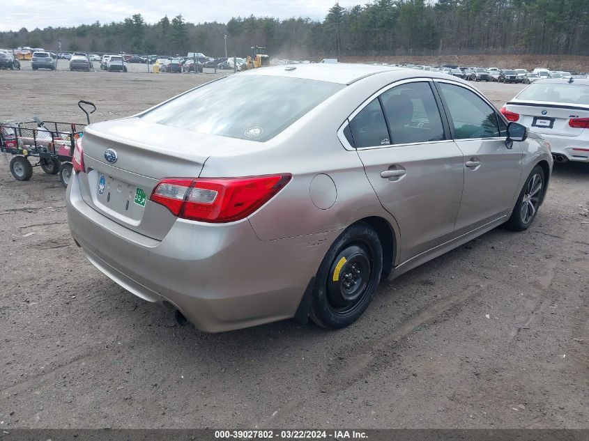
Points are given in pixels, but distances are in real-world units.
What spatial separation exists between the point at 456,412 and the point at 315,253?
3.78 feet

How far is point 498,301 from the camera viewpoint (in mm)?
4062

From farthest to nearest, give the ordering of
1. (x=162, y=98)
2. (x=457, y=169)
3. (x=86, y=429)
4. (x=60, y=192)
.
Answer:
(x=162, y=98), (x=60, y=192), (x=457, y=169), (x=86, y=429)

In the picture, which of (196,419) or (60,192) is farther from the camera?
(60,192)

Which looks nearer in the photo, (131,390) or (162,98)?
(131,390)

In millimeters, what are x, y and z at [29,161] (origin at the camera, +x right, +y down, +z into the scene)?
(-3751, -829, 7262)

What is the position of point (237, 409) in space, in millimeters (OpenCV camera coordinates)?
(-304, 1004, 2727)

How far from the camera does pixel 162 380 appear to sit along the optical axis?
295cm

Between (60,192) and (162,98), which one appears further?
(162,98)

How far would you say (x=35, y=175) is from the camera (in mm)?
7535

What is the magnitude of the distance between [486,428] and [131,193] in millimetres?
2334

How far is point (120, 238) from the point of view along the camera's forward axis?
2.99 meters

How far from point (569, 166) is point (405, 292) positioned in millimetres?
6905

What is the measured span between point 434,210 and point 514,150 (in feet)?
5.08

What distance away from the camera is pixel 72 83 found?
2981 centimetres

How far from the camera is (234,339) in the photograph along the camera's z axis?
339 centimetres

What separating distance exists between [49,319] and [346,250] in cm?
209

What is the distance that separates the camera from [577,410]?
110 inches

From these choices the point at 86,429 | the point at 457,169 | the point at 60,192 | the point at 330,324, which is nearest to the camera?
the point at 86,429

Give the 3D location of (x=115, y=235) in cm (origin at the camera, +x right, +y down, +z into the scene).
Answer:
(-106, 9, 304)

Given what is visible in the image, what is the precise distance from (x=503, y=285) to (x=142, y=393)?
120 inches

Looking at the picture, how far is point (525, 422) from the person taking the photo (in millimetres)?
2707

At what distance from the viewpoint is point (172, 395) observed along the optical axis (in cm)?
282
